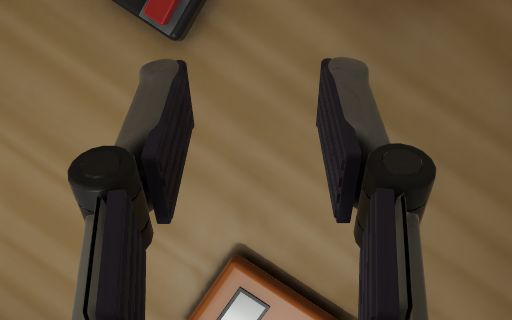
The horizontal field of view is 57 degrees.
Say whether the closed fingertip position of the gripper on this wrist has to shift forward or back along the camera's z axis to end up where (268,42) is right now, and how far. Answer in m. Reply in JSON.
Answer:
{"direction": "forward", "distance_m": 0.103}

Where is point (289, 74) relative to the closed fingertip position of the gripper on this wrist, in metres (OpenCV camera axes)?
(0.018, -0.032, 0.105)

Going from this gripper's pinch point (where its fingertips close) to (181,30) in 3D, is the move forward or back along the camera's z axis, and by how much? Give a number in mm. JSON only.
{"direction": "forward", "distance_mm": 94}

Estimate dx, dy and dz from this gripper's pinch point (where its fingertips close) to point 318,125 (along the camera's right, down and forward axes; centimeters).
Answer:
(2.0, 0.1, 1.0)

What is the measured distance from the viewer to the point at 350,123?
0.373 feet

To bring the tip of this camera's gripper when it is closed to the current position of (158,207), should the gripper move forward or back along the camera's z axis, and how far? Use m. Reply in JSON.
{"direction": "back", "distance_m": 0.018}

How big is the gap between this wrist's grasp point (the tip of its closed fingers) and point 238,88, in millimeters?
113

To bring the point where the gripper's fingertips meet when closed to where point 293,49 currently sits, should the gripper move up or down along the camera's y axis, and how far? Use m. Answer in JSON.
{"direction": "up", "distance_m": 0.045}

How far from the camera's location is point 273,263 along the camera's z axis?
26.3 centimetres

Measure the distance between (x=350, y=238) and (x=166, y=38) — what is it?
0.145 metres

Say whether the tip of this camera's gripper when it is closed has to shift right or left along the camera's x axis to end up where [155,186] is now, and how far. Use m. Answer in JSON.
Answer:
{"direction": "left", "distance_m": 0.024}

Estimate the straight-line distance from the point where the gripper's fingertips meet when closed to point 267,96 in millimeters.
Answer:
111

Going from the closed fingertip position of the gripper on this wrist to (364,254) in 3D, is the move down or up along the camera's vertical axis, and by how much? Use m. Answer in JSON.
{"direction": "down", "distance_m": 0.032}

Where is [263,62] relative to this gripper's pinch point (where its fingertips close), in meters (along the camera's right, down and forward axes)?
(0.005, -0.039, 0.106)

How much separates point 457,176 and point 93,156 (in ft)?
0.644

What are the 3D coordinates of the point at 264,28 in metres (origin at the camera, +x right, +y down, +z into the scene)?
(0.004, -0.067, 0.238)

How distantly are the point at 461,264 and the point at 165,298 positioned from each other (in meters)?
0.167

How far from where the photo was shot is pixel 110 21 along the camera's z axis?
247 mm

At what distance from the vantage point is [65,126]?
262mm

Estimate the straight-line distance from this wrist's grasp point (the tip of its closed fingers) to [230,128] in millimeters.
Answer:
116
